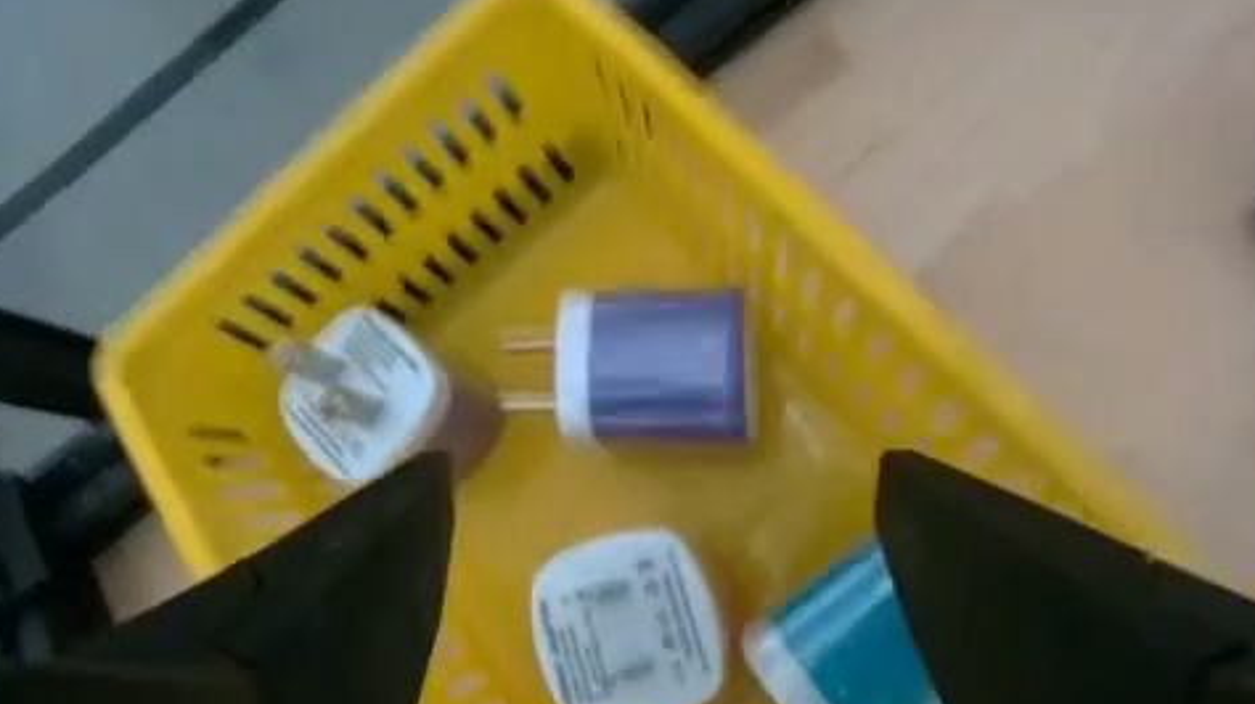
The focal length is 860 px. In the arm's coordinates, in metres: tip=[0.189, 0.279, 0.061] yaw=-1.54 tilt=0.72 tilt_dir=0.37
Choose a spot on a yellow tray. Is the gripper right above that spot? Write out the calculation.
Yellow tray: pixel (258, 334)
Going straight down, the gripper lands at: (728, 526)
Gap right in the image ≈ -0.081 m
Gap up in the image ≈ 0.035 m
Image right, in the arm's axes = (cos(yaw), sin(yaw)) = (cos(-1.54), sin(-1.54)) = (0.031, -1.000)
Image up, in the arm's axes = (-sin(yaw), cos(yaw)) = (1.000, 0.031)
Move = gap right × image right + gap up × image up = -0.081 × (0.031, -1.000) + 0.035 × (1.000, 0.031) = (0.032, 0.082) m
Target = tip + move = (0.189, 0.279) + (0.032, 0.082) = (0.221, 0.361) m
Length of the move = √(0.032² + 0.082²) = 0.088 m
Lined up (within 0.02 m)? 0.088 ≥ 0.02, so no
